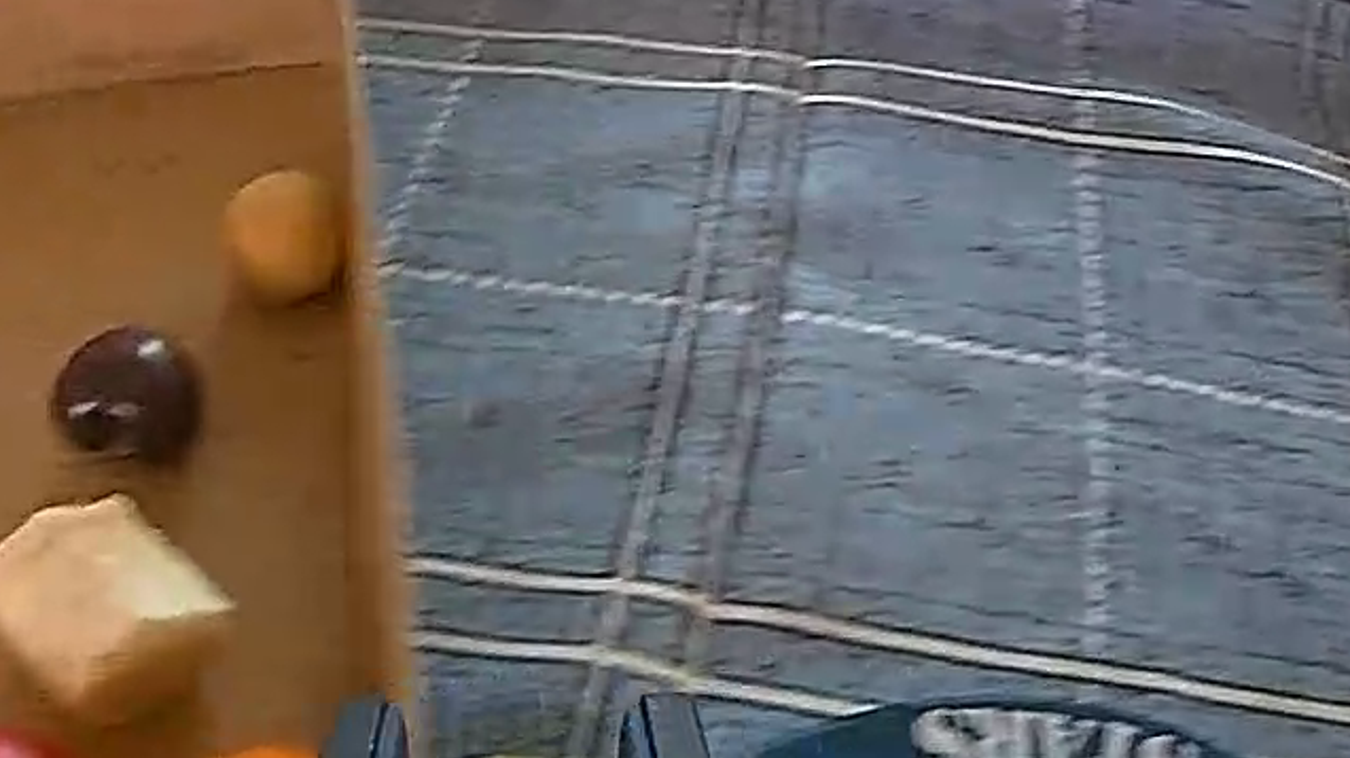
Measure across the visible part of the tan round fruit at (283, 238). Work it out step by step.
Physical size ~ 2.8 cm
Endpoints: (283, 170), (283, 305)
Apparent size = 305 - 170 = 135 px
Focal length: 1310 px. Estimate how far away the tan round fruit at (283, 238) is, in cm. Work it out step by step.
Distance = focal length * physical size / apparent size = 1310 * 2.8 / 135 = 27.2 cm
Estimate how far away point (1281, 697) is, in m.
0.202
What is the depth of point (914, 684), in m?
0.213
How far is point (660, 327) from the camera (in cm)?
26.5
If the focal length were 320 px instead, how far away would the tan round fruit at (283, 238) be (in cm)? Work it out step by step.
Distance = focal length * physical size / apparent size = 320 * 2.8 / 135 = 6.6 cm
